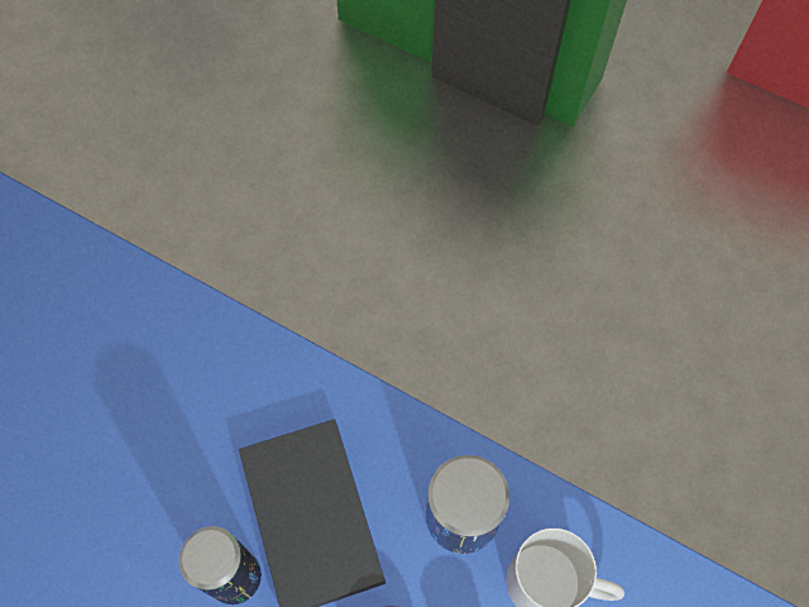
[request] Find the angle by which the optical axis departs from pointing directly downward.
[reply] approx. 24 deg
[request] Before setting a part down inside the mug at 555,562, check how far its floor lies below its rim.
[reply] approx. 8.6 cm
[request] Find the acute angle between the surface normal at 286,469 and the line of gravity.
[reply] approx. 0 deg
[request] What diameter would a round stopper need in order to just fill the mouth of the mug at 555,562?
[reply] approx. 7.0 cm
